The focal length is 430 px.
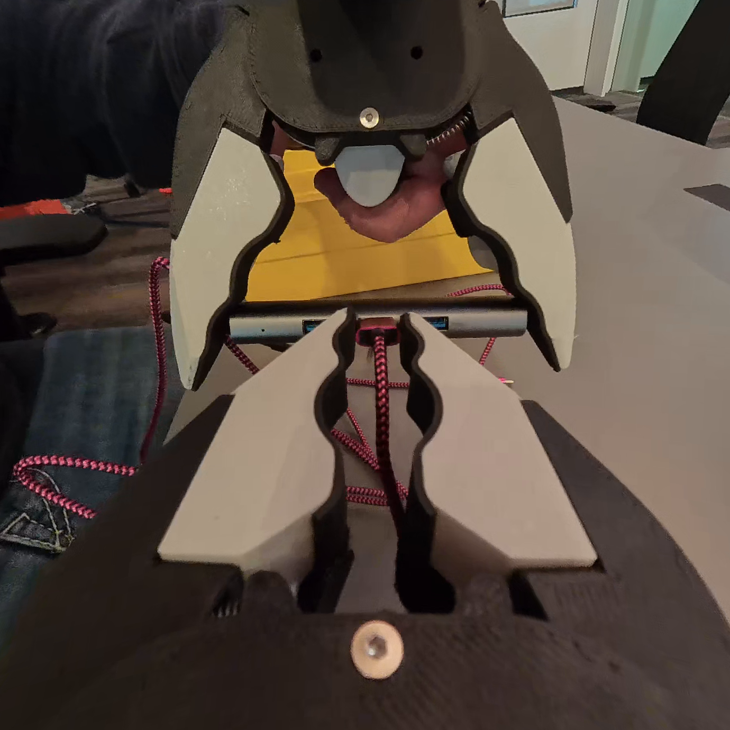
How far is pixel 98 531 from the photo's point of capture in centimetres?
6.8

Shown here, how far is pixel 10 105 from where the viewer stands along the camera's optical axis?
27.3cm

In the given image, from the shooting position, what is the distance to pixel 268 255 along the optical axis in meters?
0.39

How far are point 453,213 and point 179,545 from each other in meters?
0.14

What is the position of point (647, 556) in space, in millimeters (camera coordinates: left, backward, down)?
(-43, -63, 28)

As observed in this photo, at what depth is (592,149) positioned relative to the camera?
722 mm

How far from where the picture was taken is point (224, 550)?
0.07 m

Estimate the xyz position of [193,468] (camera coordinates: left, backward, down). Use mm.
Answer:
(31, -78, 18)

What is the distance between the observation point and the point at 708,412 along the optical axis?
0.855 ft

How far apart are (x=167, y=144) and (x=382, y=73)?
7.62 inches

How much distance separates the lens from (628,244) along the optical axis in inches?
17.38

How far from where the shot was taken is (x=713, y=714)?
48 millimetres

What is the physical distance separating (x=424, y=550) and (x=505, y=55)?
0.15 meters

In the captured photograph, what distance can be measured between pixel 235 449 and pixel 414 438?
20.5cm

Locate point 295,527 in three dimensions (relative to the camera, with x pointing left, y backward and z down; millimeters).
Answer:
(11, -68, 26)

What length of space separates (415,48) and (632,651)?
15.4 cm

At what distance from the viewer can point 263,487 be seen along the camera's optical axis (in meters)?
0.07

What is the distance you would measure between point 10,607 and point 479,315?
0.985ft
